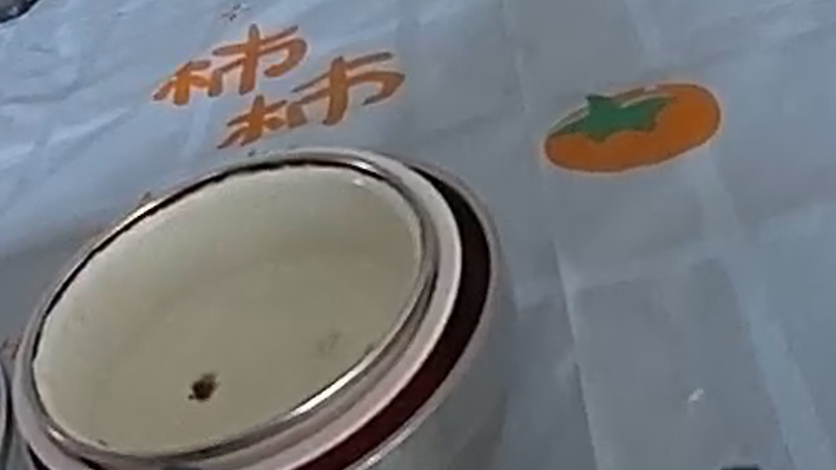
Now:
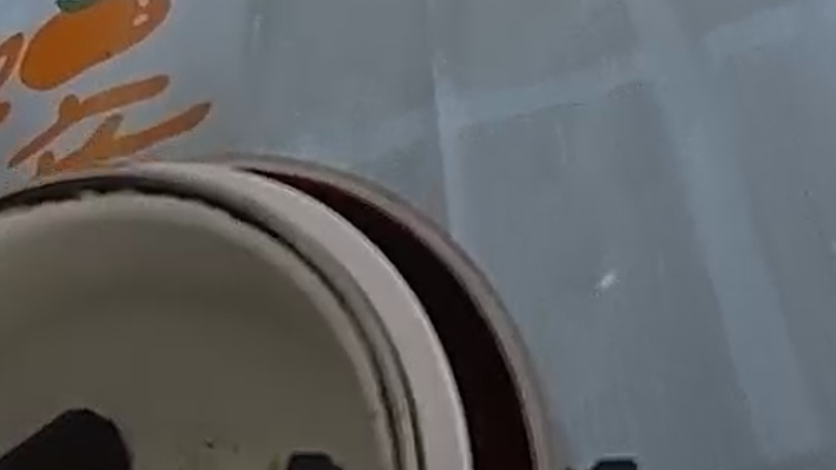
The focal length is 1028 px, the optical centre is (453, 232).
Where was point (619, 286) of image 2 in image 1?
[701, 400]
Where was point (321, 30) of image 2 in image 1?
hidden
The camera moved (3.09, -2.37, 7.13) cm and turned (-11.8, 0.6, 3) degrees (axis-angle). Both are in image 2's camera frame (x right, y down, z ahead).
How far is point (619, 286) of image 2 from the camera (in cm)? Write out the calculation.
Match in image 1: (701, 400)
Lens distortion: small
Without the rotation = (701, 400) rotated by (11.8, -0.6, -3) degrees = (690, 174)
Shift in y = 174 - 286 = -112 px
Pixels from centre = 174 - 232 = -58 px
Depth = (focal length × move down - pixels from centre × move ahead) / shift = (1028 × (-2.37) - (-58) × 7.13) / (-112) = (-2436.36 - (-413.54)) / (-112) = -2022.82 / (-112) = 18.1 cm
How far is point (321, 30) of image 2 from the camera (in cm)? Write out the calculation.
Match in image 1: hidden, so can't triangulate
Depth ≈ 27.2 cm
